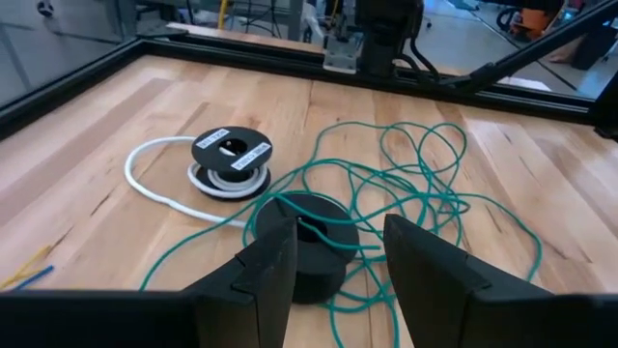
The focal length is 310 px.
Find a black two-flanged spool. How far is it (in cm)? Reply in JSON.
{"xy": [233, 149], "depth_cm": 27.9}
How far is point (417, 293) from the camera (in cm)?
7.8
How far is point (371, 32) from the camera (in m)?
0.453
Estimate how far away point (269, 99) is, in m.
0.420
